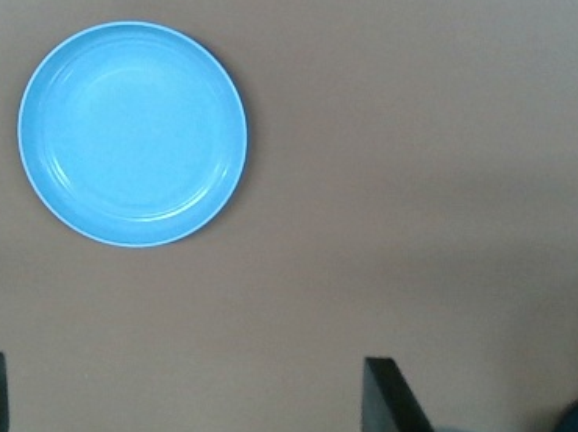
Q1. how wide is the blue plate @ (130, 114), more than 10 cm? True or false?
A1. True

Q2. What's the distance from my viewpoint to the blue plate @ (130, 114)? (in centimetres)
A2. Roughly 54.3 cm

